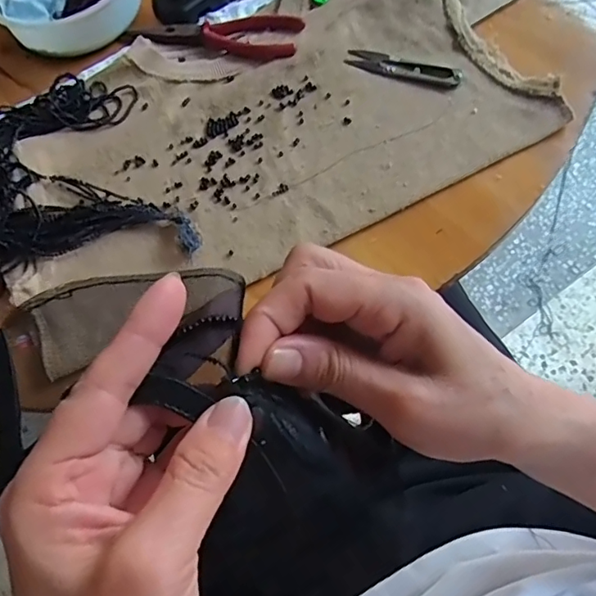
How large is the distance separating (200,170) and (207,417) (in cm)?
30.9

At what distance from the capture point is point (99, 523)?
6.38 inches

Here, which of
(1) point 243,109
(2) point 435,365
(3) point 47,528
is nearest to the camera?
(3) point 47,528

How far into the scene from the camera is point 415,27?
48.6 cm

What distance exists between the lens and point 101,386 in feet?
0.558

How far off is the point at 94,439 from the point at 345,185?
0.316 m

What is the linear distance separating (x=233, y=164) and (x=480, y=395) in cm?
31.7

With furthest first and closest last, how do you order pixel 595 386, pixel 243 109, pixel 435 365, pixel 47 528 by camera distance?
pixel 595 386 > pixel 243 109 > pixel 435 365 > pixel 47 528

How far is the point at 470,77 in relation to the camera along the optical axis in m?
0.464

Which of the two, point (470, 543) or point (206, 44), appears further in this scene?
point (206, 44)

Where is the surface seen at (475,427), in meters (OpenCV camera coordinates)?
(0.065, 0.048, 0.196)

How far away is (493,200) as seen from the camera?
427mm

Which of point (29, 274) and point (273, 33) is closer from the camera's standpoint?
point (29, 274)

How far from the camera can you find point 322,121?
1.515ft

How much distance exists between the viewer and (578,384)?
1.072 m

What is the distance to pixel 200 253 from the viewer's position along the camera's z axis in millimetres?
420

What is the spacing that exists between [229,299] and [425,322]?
74 mm

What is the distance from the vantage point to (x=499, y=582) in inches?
12.81

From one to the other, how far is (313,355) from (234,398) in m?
0.034

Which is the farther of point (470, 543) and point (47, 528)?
point (470, 543)

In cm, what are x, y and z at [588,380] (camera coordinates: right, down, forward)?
(58.5, 16.6, 107.5)

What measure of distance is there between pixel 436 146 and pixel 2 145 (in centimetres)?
36.5

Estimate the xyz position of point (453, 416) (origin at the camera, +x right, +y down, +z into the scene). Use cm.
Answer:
(5.7, 4.3, 19.4)
